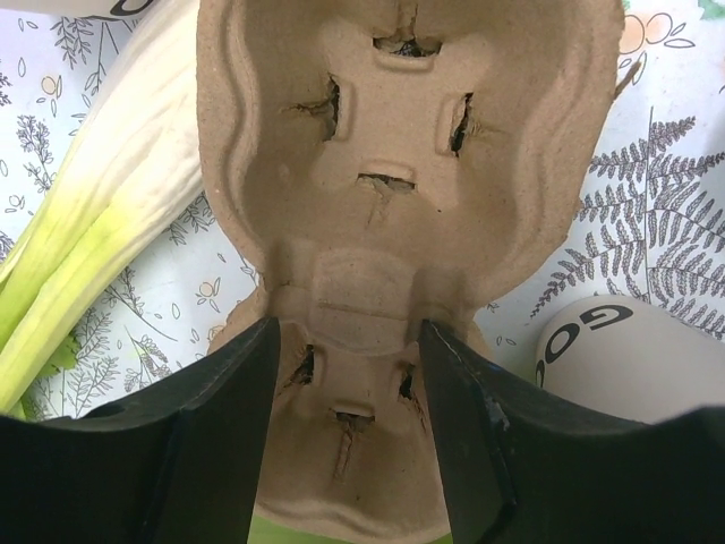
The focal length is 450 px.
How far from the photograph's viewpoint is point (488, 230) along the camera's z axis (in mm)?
134

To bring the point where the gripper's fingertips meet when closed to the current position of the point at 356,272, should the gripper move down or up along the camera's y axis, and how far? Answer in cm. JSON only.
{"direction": "up", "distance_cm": 1.9}

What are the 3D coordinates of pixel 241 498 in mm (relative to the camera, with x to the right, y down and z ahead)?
(-26, 51, 102)

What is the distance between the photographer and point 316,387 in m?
0.182

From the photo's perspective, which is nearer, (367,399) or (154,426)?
(154,426)

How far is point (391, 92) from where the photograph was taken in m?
0.149

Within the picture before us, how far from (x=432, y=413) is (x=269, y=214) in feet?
0.250

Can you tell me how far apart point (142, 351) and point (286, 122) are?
0.570ft

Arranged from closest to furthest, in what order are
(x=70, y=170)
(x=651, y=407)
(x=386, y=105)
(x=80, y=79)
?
1. (x=651, y=407)
2. (x=386, y=105)
3. (x=70, y=170)
4. (x=80, y=79)

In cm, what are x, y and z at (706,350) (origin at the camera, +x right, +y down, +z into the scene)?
(10.8, 2.3, 13.4)

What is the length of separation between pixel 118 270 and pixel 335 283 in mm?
119

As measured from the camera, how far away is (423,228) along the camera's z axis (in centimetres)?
14.6

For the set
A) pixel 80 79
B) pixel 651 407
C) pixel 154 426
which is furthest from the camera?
pixel 80 79

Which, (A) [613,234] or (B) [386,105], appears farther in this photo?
(A) [613,234]

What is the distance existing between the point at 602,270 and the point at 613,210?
2.6 cm

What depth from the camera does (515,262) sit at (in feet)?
0.409

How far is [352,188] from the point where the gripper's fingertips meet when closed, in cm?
5.1

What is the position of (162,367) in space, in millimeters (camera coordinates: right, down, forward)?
(-108, 52, 249)

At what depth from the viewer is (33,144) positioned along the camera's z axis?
0.700 ft

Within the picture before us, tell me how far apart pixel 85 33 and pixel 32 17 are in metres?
0.025

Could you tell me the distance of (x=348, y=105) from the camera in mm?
151

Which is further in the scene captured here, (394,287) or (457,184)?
(457,184)

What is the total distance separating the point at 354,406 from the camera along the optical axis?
0.598ft

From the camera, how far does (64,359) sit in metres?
0.256

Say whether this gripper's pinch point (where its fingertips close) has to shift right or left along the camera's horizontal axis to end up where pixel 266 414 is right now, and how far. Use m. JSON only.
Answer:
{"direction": "left", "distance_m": 0.024}

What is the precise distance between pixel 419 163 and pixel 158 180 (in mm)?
99

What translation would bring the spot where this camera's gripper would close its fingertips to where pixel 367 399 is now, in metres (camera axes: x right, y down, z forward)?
(0.007, 0.032, 0.031)
